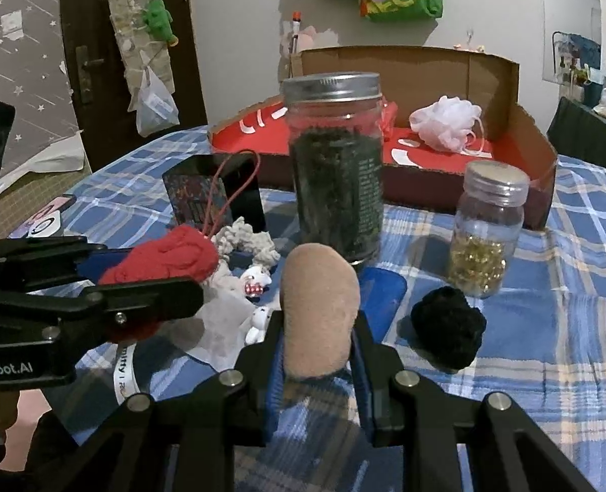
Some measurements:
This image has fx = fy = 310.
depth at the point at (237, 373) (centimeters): 8.1
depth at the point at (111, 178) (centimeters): 44.3
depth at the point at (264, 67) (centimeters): 136.0
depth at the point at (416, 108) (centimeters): 43.5
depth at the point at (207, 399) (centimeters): 7.0
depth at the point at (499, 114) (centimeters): 37.2
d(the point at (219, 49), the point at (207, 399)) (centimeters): 176.8
